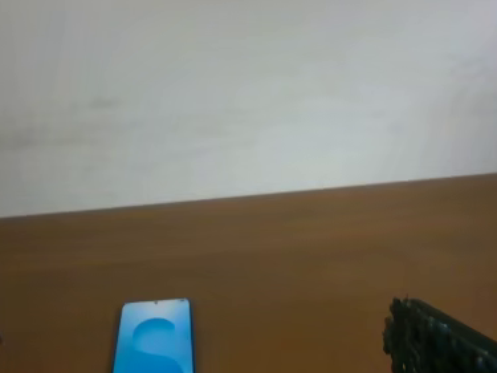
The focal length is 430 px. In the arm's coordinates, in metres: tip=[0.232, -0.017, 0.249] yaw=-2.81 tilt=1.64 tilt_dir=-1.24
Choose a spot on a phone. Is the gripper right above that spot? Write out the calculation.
Phone: pixel (153, 359)
Spot straight below the gripper: below the image
Offset right in the image ≈ -0.055 m
Offset up in the image ≈ 0.231 m
Image right, in the arm's axes = (cos(yaw), sin(yaw)) = (cos(-2.81), sin(-2.81)) = (-0.946, -0.326)
Image up, in the arm's axes = (-sin(yaw), cos(yaw)) = (0.326, -0.946)
Move = offset right · image right + offset up · image up = -0.055 · (-0.946, -0.326) + 0.231 · (0.326, -0.946) = (0.127, -0.201) m
Goal = tip + move = (0.232, -0.017) + (0.127, -0.201) = (0.359, -0.218) m
Length of the move = √(0.127² + (-0.201)²) = 0.238 m
Lined up (within 0.02 m)? 0.238 ≥ 0.02, so no
